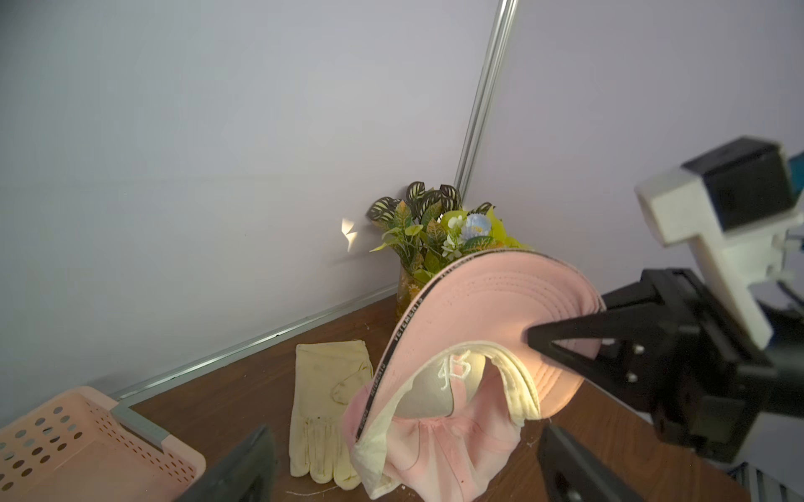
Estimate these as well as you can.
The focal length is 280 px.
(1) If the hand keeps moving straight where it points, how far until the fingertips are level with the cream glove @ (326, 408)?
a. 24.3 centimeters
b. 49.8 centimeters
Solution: a. 24.3 centimeters
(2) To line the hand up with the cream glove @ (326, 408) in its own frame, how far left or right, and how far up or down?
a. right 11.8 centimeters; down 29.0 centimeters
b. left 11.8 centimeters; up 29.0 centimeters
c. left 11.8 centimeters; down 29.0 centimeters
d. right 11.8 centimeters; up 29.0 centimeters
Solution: c. left 11.8 centimeters; down 29.0 centimeters
